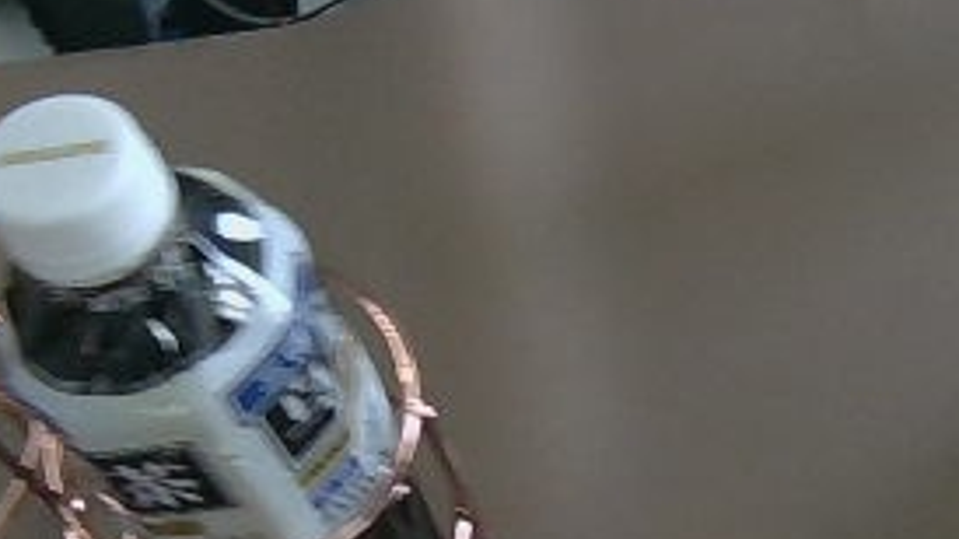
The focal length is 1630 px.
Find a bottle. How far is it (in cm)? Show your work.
Location: (176, 337)
Edge pixels: (95, 467), (317, 269)
Size in the image = √((317 - 95)² + (467 - 269)²) = 297 px
True size ≈ 5.7 cm
Depth = focal length · true size / size in the image = 1630 · 5.7 / 297 = 31.3 cm
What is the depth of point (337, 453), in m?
0.34
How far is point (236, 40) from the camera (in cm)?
59.2
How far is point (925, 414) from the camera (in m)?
0.49
